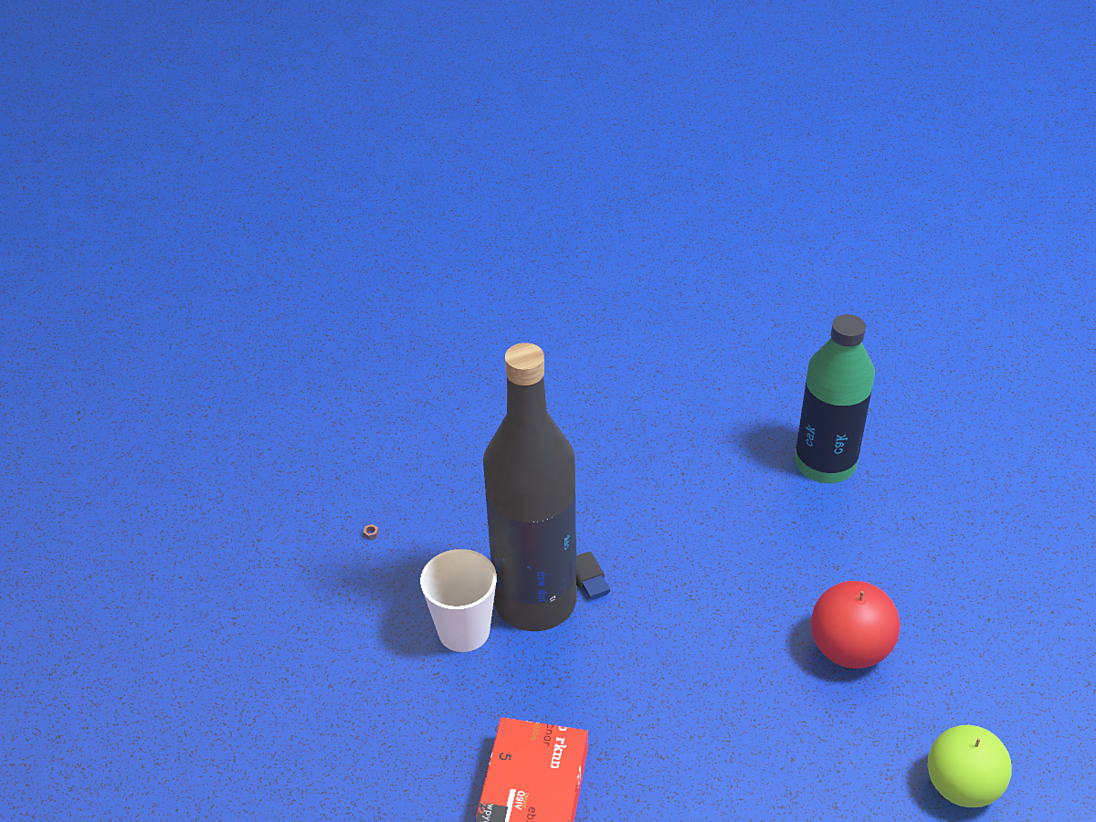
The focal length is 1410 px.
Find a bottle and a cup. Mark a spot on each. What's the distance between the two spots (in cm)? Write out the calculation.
Bottle: pixel (835, 404), depth ≈ 131.0 cm
Cup: pixel (458, 588), depth ≈ 126.3 cm
Gap across the image ≈ 38.4 cm
Depth gap = 131.0 - 126.3 = 4.7 cm
Straight-line distance = √(gap across the image² + depth gap²) = √(38.4² + 4.7²) = 38.7 cm
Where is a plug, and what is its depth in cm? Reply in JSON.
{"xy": [591, 575], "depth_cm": 129.5}
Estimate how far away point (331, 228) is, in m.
1.69
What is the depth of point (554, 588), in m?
1.23
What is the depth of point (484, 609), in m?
1.21
